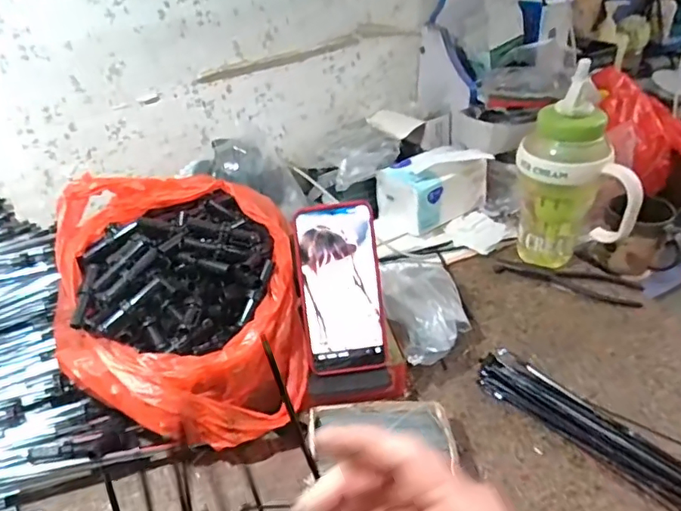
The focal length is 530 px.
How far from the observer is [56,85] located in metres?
0.64

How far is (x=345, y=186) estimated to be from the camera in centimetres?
79.9

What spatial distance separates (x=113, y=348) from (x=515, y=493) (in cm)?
39.1

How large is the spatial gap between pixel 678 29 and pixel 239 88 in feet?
3.14

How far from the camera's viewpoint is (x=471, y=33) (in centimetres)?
92.7

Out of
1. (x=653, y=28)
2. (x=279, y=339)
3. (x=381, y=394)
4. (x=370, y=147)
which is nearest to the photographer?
(x=279, y=339)

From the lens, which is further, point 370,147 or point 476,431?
point 370,147

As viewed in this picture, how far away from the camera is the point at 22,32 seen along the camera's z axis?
598 mm

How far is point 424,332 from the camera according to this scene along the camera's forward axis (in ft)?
1.85

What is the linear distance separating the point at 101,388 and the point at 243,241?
193 mm

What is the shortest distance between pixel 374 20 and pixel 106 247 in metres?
0.56

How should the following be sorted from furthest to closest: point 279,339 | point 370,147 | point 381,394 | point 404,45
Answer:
point 404,45
point 370,147
point 381,394
point 279,339

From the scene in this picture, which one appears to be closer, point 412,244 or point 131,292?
point 131,292

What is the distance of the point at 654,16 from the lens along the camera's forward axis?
1.12m

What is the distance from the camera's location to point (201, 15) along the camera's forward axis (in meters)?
0.70

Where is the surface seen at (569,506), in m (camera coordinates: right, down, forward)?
(0.197, 0.218, 0.471)

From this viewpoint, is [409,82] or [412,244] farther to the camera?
[409,82]

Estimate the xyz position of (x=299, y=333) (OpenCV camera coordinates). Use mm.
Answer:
(-41, 78, 526)

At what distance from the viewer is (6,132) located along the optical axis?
64.1cm

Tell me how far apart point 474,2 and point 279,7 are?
1.179ft

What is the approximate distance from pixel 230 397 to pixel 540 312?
0.40m

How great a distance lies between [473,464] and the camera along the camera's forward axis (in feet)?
1.67

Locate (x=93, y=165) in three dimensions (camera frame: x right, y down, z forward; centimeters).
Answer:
(-34.4, -12.5, 71.6)
